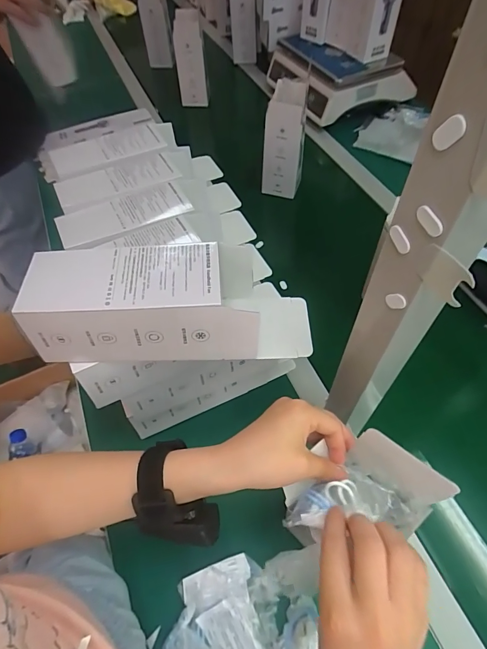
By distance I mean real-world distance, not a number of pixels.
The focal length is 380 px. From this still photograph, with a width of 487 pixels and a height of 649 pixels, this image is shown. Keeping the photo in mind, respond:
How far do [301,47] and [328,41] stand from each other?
70mm

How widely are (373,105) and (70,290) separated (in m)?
0.960

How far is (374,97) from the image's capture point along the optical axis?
37.03 inches

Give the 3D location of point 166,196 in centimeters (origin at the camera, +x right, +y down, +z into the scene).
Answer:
(-10.1, -16.9, 49.5)

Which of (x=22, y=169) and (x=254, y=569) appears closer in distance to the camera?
(x=254, y=569)

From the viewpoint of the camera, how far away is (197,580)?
41.0 centimetres

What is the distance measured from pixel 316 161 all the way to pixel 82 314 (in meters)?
0.868

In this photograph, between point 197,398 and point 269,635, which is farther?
point 197,398

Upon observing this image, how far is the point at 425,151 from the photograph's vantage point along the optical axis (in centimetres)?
18.2

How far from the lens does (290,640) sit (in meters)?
0.385

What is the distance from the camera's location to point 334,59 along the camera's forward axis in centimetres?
90.0

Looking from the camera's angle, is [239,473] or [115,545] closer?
[239,473]

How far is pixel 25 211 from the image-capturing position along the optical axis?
0.897 metres

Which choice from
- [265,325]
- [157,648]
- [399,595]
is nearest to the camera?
[399,595]

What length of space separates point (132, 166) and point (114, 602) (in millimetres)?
520

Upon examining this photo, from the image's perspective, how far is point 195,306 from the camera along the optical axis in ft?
0.988

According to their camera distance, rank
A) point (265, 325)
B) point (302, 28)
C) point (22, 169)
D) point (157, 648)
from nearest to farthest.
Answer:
point (265, 325), point (157, 648), point (22, 169), point (302, 28)

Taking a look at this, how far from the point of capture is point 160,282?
12.35 inches

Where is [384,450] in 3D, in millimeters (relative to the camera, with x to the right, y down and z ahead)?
(103, 92, 275)

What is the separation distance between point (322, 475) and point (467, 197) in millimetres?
226

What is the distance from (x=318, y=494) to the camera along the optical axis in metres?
0.296

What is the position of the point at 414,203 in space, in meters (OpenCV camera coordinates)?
(0.091, -0.065, 0.201)

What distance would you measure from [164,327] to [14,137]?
2.805ft
